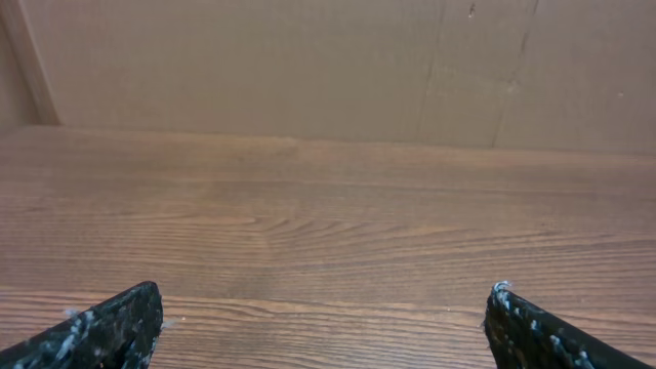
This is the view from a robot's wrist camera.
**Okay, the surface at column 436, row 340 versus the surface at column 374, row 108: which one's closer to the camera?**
It looks like the surface at column 436, row 340 is nearer.

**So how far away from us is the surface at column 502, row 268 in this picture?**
It's 34.8 cm away.

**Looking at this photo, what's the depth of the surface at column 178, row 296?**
Roughly 29.7 cm.

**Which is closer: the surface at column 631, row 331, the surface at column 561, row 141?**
The surface at column 631, row 331, I think.

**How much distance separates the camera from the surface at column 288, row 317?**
Estimated at 28.5 cm.

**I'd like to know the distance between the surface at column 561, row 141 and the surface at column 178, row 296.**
They're about 68.2 cm apart.

